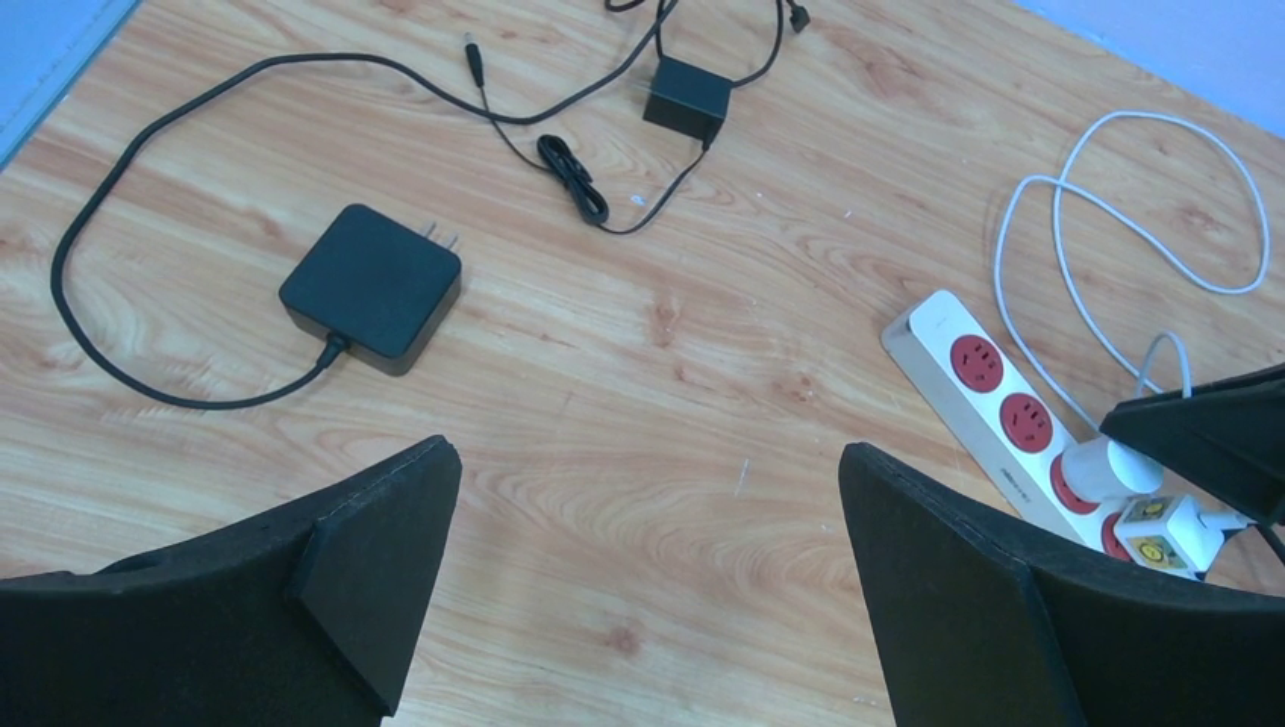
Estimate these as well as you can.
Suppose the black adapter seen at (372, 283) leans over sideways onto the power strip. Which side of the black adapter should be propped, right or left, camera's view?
right
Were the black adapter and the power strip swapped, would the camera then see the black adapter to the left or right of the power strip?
right
